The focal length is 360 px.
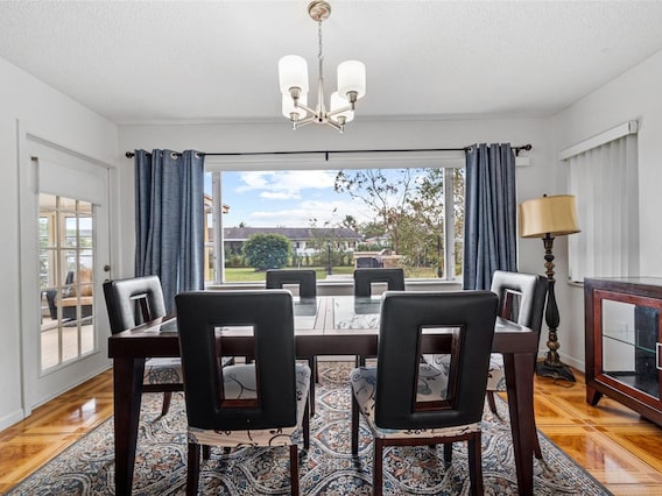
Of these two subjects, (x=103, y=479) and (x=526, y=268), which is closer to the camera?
(x=103, y=479)

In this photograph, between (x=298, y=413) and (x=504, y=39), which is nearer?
(x=298, y=413)

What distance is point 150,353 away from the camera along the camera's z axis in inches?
59.0

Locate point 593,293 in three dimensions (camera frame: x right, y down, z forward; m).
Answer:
(1.76, 0.31, 2.42)

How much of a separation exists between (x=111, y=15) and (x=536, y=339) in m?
2.59

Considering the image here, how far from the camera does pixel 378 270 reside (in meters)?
2.73

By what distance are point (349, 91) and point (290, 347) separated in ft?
3.88

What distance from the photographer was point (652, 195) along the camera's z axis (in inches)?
94.8

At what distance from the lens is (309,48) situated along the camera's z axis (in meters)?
2.23

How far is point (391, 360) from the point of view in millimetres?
1282

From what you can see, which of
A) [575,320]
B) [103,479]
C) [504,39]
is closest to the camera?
[103,479]

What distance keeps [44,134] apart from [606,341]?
13.5ft

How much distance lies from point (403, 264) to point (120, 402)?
8.86 feet

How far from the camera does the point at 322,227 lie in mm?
3674

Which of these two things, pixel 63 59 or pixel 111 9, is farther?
pixel 63 59

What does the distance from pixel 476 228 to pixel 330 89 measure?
1769 millimetres

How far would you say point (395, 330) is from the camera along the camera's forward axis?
4.14ft

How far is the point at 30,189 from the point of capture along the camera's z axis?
8.48ft

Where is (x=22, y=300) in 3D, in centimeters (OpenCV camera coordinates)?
(-204, 35, 238)

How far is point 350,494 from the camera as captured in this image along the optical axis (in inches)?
62.0

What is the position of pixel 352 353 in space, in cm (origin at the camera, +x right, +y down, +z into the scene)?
(9, 43, 148)

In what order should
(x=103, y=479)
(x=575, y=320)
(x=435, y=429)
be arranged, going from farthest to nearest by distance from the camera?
(x=575, y=320) > (x=103, y=479) > (x=435, y=429)

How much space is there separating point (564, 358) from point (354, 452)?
2.49m
